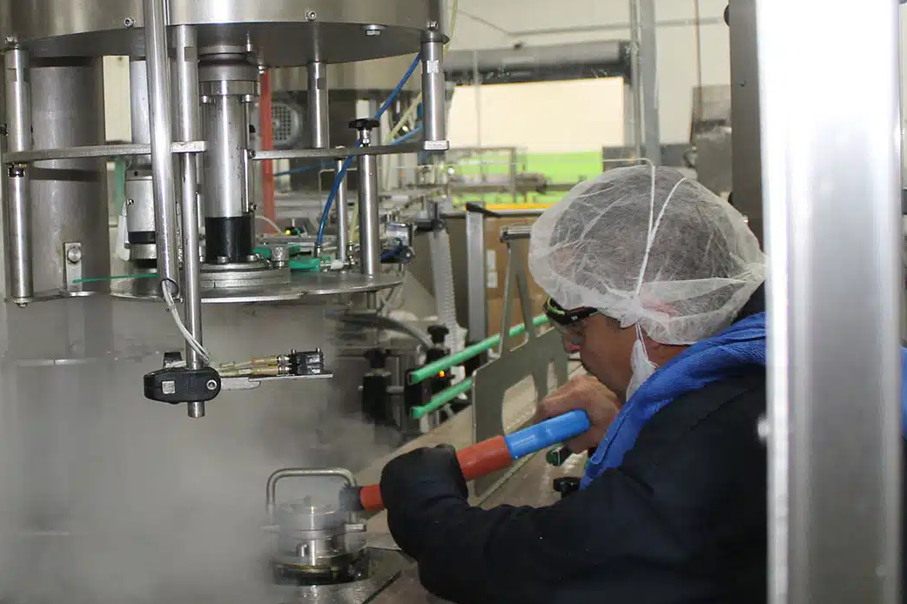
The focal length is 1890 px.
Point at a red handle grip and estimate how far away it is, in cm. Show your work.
Pixel: (468, 466)
Opposite edges: (363, 501), (507, 450)
Size in the image = √((507 - 363)² + (501 - 450)²) = 153 px
True size ≈ 21.5 cm
Distance from the camera = focal length × true size / size in the image = 1890 × 21.5 / 153 = 265.6 cm
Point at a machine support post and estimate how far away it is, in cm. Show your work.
Pixel: (16, 172)
Opposite edges: (14, 47), (20, 301)
Size in the image = √((20 - 14)² + (301 - 47)²) = 254 px
True size ≈ 34.1 cm
Distance from the camera = focal length × true size / size in the image = 1890 × 34.1 / 254 = 253.7 cm
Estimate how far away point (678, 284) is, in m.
2.48
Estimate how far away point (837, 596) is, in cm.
160.3
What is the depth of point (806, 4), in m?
1.57
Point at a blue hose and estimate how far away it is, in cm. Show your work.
Pixel: (349, 160)
Opposite edges: (314, 249), (418, 54)
Size in the image = √((418 - 314)² + (249 - 54)²) = 221 px
True size ≈ 34.3 cm
Distance from the camera = focal length × true size / size in the image = 1890 × 34.3 / 221 = 293.3 cm
